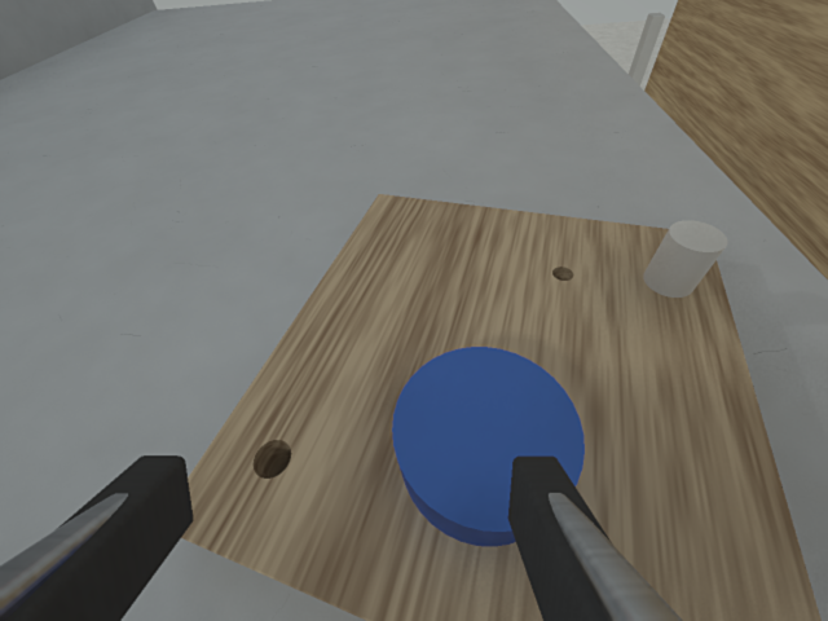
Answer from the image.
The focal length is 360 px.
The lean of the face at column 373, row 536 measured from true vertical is 90 deg.
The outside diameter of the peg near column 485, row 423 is 5 centimetres.
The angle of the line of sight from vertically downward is 41 deg.
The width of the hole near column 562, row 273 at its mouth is 1 centimetre.
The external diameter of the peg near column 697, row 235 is 2 centimetres.
